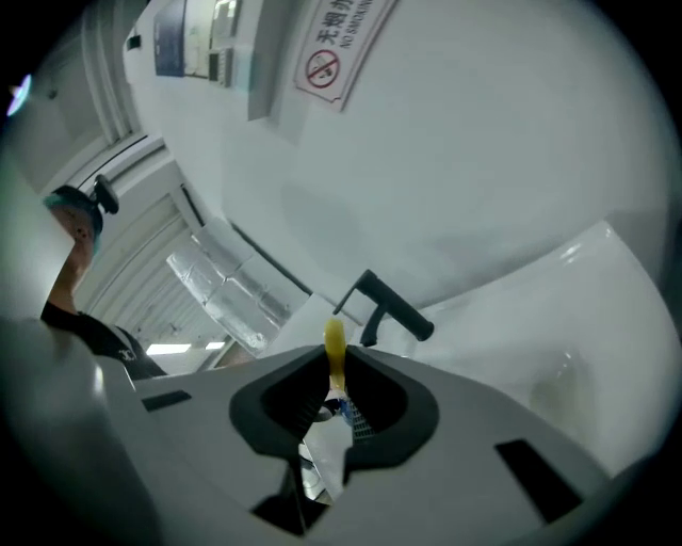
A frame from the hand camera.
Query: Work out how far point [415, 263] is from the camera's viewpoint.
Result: Around 12.2 inches
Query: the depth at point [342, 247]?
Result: Around 16.1 inches
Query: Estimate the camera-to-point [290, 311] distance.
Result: Around 27.0 inches
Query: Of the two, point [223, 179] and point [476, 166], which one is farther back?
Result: Point [223, 179]
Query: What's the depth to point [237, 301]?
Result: Around 24.5 inches
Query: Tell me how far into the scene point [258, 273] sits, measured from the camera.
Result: Around 27.6 inches
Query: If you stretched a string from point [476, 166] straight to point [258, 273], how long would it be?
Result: Around 31.4 inches
